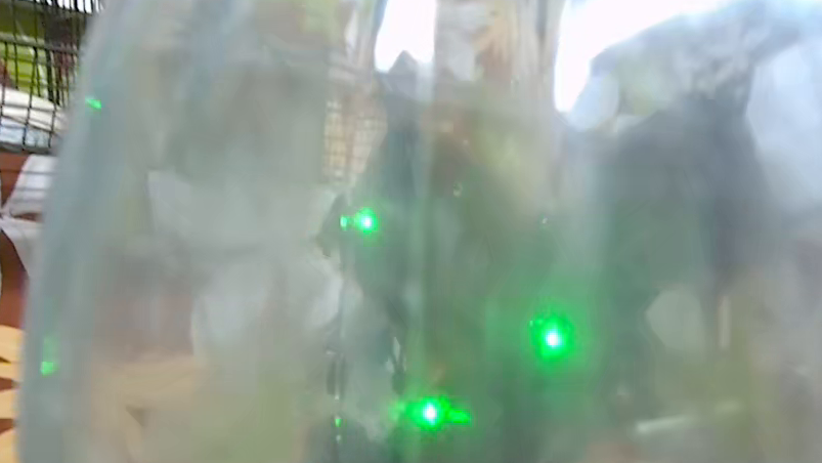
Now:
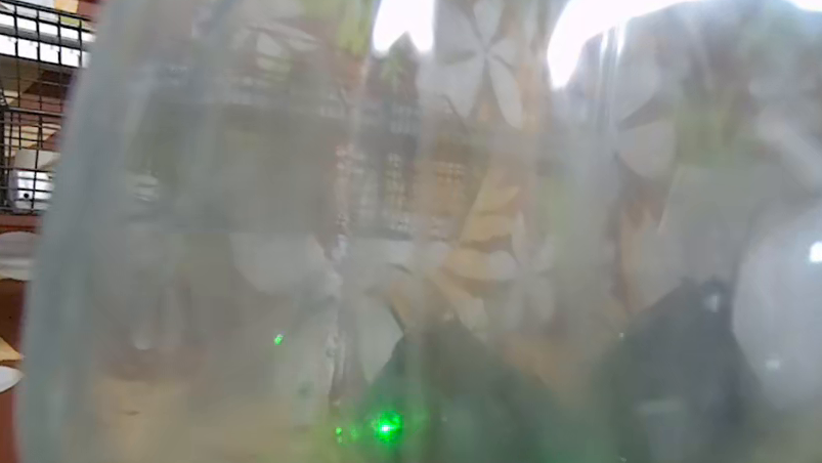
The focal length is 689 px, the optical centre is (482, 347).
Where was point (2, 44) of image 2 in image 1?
out of view
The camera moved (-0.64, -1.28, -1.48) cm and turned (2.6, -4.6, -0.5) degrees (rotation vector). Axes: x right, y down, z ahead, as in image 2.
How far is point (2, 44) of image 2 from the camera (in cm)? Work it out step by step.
In image 1: out of view, so can't triangulate
Depth by eye ≈ 46.6 cm
